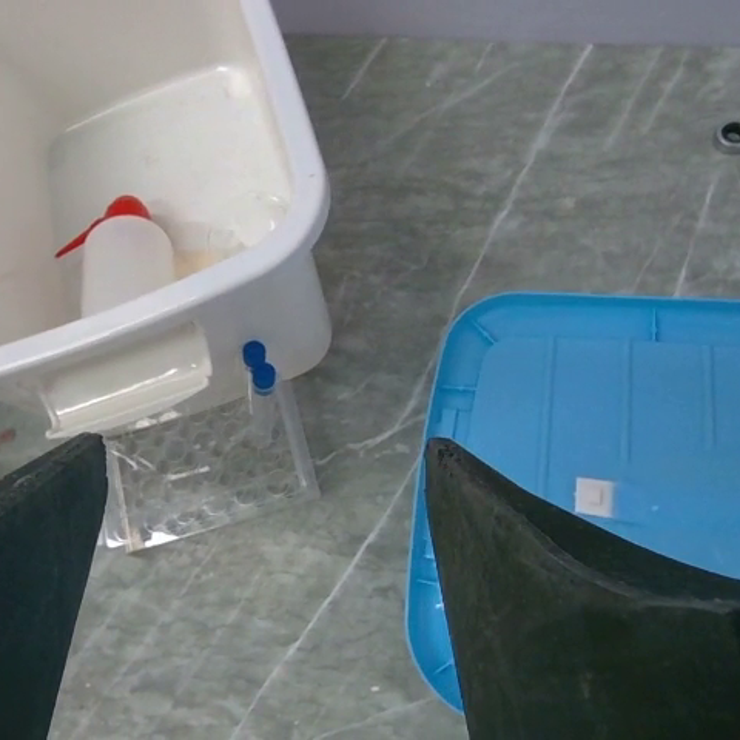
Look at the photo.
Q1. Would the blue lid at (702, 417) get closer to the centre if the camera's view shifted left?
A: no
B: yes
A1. A

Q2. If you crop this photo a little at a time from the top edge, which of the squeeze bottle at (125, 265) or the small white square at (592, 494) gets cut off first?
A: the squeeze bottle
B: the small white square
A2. A

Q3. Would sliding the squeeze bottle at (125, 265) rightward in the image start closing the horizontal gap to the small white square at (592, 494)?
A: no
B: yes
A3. B

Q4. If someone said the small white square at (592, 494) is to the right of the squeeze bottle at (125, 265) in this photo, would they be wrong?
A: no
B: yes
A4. A

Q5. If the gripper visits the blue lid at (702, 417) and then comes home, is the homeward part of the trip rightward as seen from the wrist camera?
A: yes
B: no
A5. B

